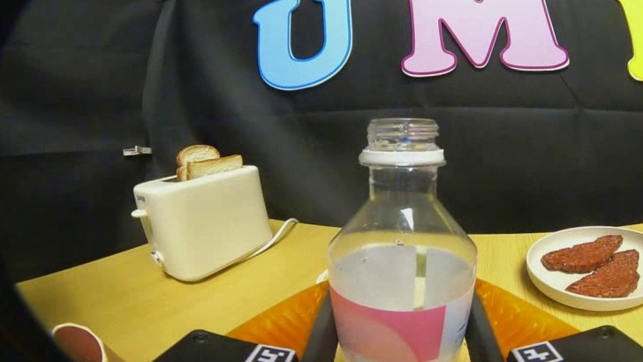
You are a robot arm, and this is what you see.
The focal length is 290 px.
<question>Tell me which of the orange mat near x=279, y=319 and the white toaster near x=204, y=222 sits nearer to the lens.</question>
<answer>The orange mat.</answer>
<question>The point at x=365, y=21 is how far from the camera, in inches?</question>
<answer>21.1 inches.</answer>
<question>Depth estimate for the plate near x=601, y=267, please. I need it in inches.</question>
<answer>7.4 inches.</answer>
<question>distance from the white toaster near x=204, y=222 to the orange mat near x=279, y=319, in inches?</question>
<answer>13.2 inches.</answer>
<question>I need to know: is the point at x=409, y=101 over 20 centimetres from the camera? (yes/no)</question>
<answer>Yes.</answer>
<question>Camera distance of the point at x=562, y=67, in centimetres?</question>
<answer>35.4 centimetres.</answer>
